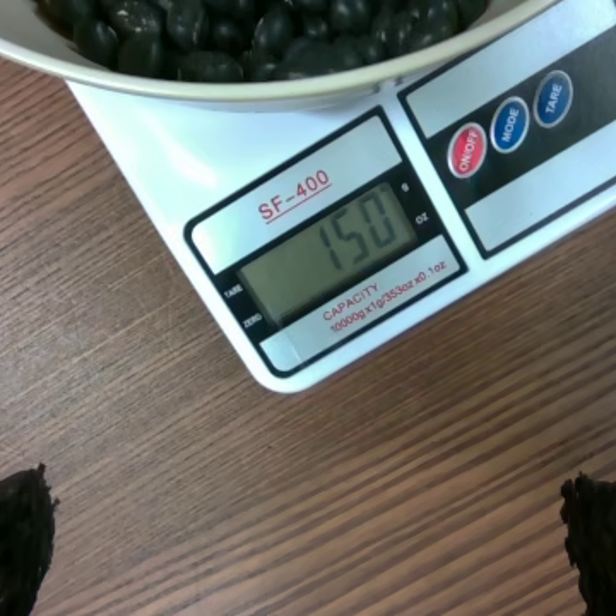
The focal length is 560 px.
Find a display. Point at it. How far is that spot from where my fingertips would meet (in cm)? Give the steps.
Where the fingertips would meet: at (318, 506), depth ≈ 9.5 cm
Display: at (319, 259), depth ≈ 16.5 cm
Ahead = object depth − fingertip depth = 16.5 − 9.5 = 7.0 cm
Right of the fingertips ≈ 0.0 cm
Down from the fingertips ≈ -4.9 cm
Total distance = √(ahead² + right² + down²) = √(7.0² + 0.0² + (-4.9)²) = 8.5 cm
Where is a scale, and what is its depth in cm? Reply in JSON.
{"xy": [339, 214], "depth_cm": 16.3}
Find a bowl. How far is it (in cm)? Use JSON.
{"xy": [23, 41], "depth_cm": 8.3}
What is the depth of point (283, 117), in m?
0.16
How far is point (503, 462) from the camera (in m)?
0.19
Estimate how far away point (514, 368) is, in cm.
18.9
